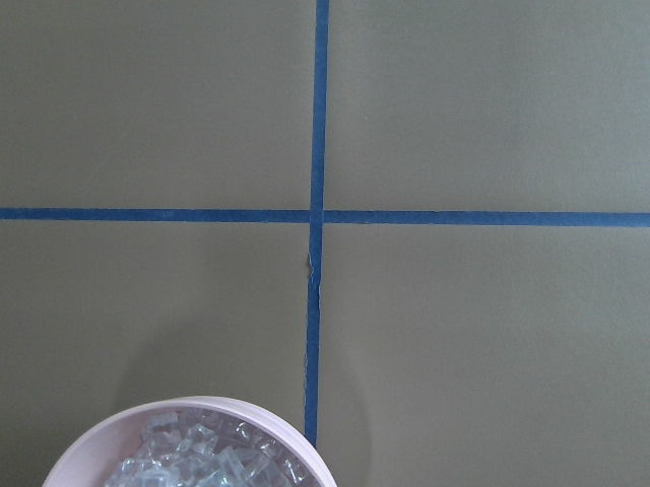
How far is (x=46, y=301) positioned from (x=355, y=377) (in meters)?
0.26

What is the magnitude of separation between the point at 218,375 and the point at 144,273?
0.333 feet

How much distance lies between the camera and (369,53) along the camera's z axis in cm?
36.2

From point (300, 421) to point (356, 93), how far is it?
25.5cm

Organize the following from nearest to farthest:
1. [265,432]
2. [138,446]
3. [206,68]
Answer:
[265,432] → [138,446] → [206,68]

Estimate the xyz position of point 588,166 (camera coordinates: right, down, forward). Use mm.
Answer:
(189, -54, 339)

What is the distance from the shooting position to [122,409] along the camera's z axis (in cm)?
37.7

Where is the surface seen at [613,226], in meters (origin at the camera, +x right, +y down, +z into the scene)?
(0.206, -0.011, 0.335)

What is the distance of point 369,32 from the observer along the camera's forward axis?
0.36 meters

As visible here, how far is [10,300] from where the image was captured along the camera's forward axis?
39.3 cm

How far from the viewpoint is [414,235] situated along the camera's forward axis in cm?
35.2

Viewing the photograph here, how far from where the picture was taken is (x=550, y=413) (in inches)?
13.25

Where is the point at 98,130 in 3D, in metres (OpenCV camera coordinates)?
(-0.189, -0.092, 0.388)

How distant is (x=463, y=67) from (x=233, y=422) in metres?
0.30

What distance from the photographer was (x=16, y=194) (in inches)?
15.58

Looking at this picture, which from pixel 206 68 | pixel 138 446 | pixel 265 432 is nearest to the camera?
pixel 265 432

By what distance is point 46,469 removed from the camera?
0.38 m

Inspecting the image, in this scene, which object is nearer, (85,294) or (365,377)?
(365,377)

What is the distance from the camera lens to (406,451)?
1.141ft

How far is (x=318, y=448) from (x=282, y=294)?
120 mm

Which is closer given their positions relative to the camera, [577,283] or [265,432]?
[265,432]

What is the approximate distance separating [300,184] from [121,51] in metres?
0.19
